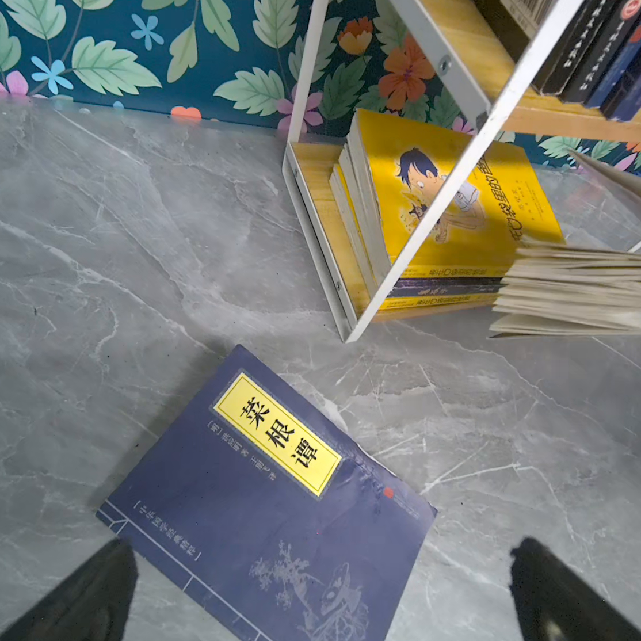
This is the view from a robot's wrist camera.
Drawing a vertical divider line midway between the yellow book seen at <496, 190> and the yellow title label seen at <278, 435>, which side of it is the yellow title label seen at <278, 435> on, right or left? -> left
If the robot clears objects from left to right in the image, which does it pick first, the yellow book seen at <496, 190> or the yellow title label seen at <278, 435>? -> the yellow title label
